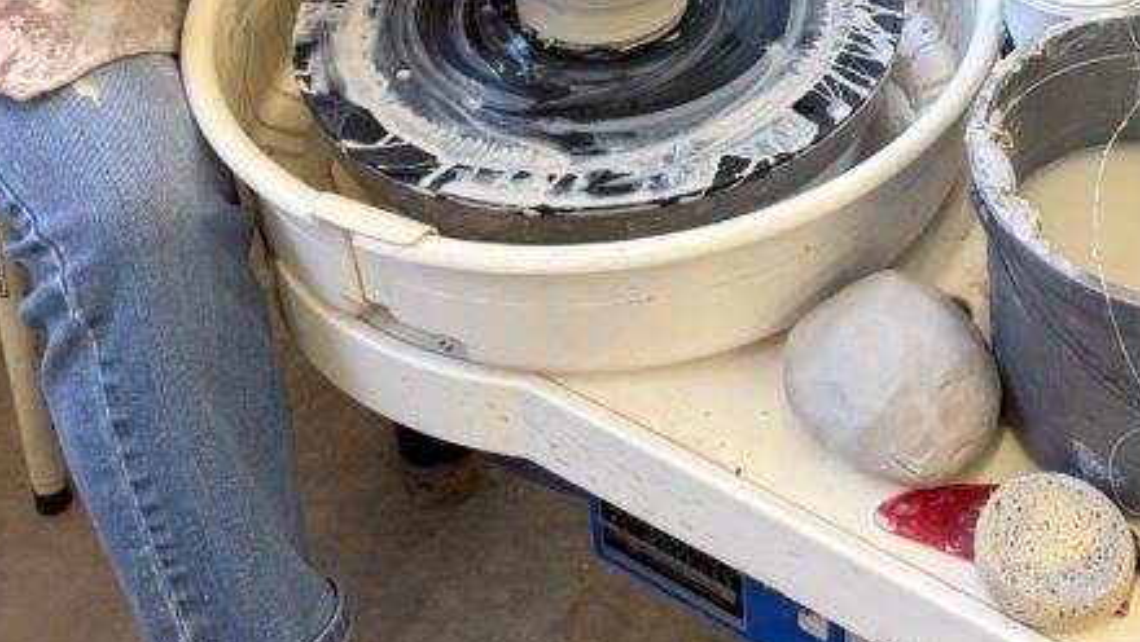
Is the white plastic splash pan at column 602, row 275 less than 3.1 ft away from where the picture was taken? Return a boolean. false
Using depth, how far is point column 164, row 376 from point column 1128, row 55 in feet? A rough figure will do. 2
Find the depth of point column 1128, row 55. Report lengths in feet. A rough figure will do. 4
